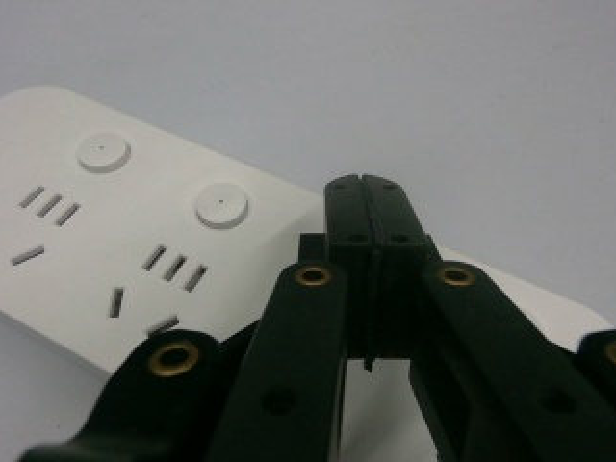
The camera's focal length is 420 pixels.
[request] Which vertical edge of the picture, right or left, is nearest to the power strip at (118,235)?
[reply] Left
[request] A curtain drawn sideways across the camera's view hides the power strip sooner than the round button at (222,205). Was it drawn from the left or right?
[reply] Left
